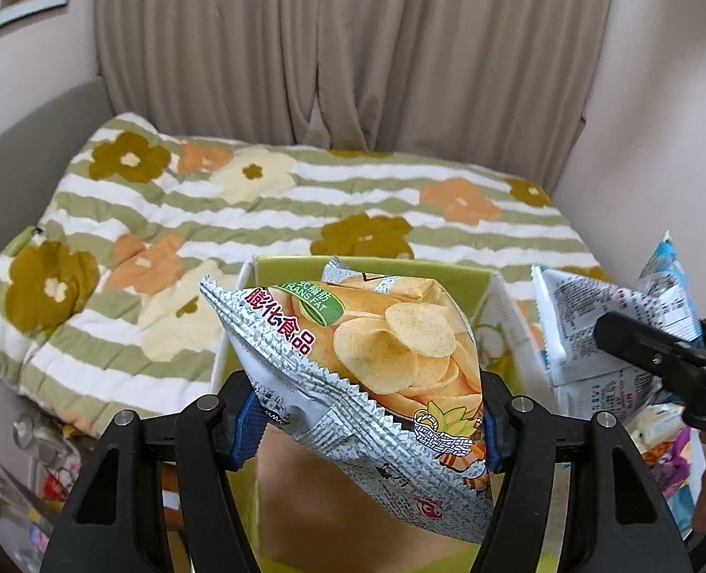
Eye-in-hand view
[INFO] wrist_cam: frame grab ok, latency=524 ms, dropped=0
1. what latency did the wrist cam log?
524 ms
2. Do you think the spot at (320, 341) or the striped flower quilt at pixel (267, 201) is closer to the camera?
The spot at (320, 341)
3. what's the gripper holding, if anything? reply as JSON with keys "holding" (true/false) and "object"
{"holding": true, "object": "bag of chips"}
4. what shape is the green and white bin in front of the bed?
rectangular box
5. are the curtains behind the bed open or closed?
closed
